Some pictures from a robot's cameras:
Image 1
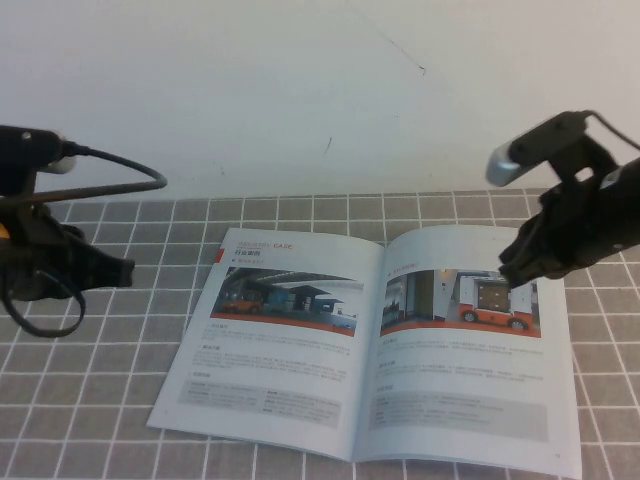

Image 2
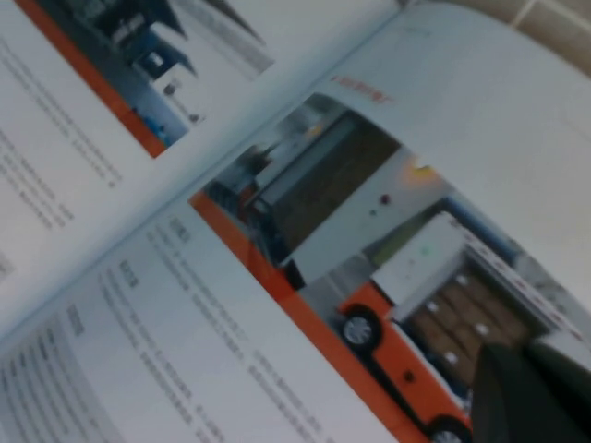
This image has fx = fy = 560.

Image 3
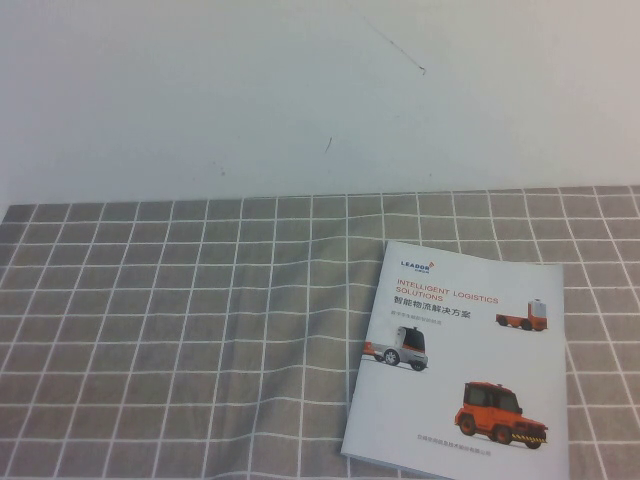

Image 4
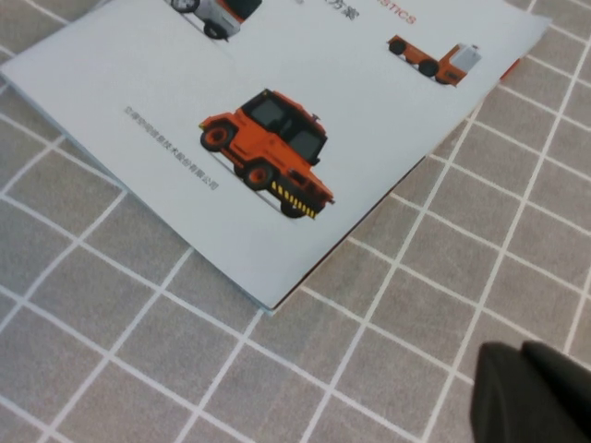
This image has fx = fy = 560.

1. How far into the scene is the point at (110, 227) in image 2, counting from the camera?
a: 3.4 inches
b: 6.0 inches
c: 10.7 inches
c
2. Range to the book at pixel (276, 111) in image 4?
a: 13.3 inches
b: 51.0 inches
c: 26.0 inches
a
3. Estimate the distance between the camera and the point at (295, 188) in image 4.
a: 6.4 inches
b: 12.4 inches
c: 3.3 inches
b
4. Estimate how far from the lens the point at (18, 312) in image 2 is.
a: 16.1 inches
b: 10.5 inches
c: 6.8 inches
b
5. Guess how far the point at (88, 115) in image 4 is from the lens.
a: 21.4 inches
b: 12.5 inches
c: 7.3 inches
b
